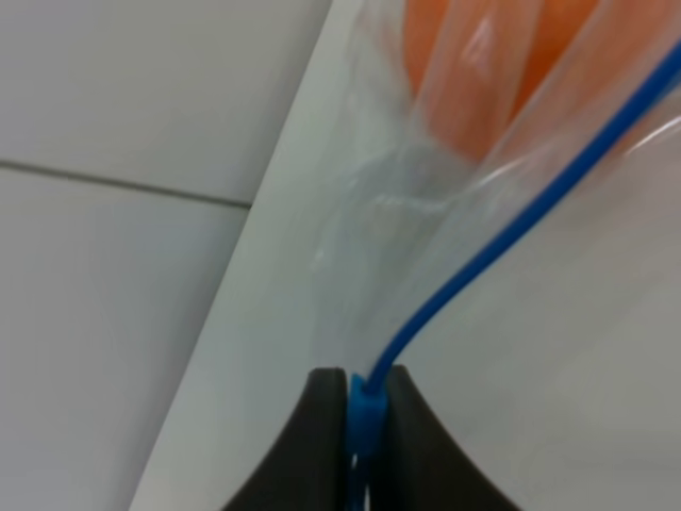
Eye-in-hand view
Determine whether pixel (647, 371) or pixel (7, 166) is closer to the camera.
Pixel (647, 371)

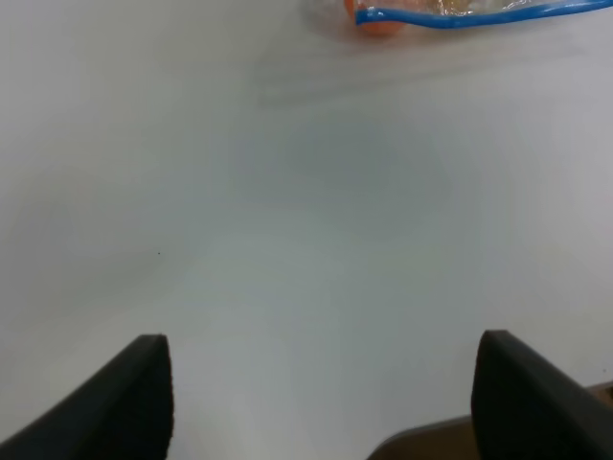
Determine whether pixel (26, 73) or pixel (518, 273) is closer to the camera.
Pixel (518, 273)

